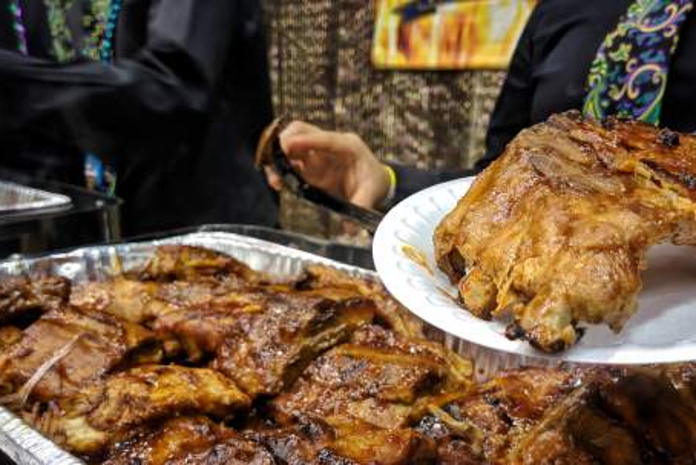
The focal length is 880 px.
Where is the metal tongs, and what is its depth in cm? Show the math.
Position in the image: (301, 186)
Opposite edges: (259, 141), (373, 232)
Apparent size = √((373 − 259)² + (232 − 141)²) = 146 px
Actual size ≈ 14.0 cm
Distance from the camera = focal length × actual size ÷ apparent size = 880 × 14.0 ÷ 146 = 84.4 cm
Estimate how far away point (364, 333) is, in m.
0.693
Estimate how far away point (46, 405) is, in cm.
63.5
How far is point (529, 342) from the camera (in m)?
0.474
